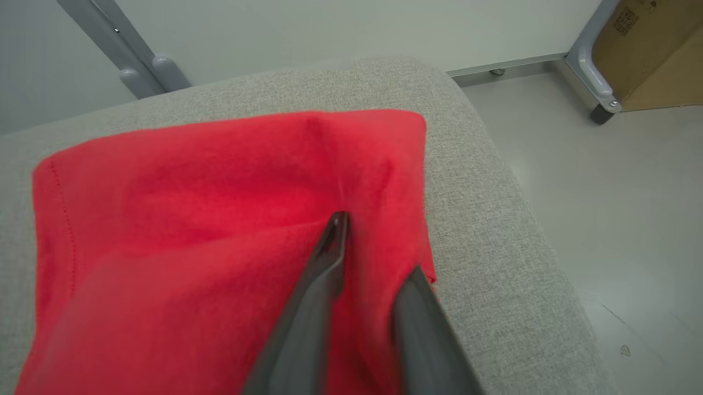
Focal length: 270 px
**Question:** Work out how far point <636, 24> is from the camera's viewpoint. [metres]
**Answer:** 0.578 metres

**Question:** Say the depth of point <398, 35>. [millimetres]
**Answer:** 538 millimetres

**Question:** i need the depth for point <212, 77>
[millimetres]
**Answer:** 530 millimetres

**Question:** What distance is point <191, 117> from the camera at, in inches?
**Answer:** 9.5 inches

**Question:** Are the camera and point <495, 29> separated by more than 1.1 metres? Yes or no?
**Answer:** no

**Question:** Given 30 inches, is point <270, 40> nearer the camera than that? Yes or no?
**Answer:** yes

